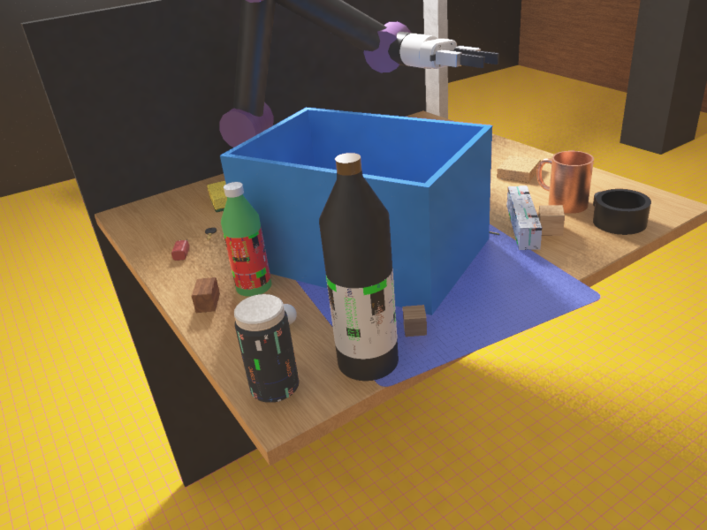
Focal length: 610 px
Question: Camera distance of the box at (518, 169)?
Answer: 135.0 cm

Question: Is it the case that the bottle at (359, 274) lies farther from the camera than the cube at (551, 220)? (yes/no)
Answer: no

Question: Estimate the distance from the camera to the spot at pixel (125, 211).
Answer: 140.0 cm

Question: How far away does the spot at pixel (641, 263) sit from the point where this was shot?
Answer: 270.8 cm

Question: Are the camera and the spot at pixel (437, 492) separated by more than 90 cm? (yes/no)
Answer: yes

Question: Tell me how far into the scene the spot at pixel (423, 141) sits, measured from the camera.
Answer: 110.4 cm

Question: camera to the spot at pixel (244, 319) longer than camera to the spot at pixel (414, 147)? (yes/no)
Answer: no

